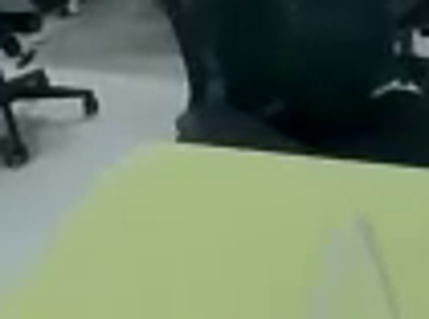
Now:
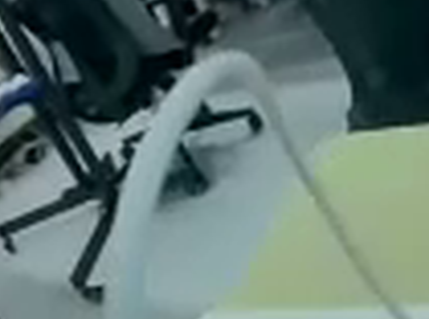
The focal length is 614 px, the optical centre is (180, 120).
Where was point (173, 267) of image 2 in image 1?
out of view
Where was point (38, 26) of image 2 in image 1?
out of view
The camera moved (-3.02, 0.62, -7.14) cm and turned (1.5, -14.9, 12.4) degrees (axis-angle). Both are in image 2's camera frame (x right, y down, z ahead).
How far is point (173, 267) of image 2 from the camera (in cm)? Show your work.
Match in image 1: out of view, so can't triangulate
Estimated depth ≈ 179.6 cm
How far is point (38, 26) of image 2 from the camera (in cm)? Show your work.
Match in image 1: out of view, so can't triangulate
Estimated depth ≈ 201.0 cm
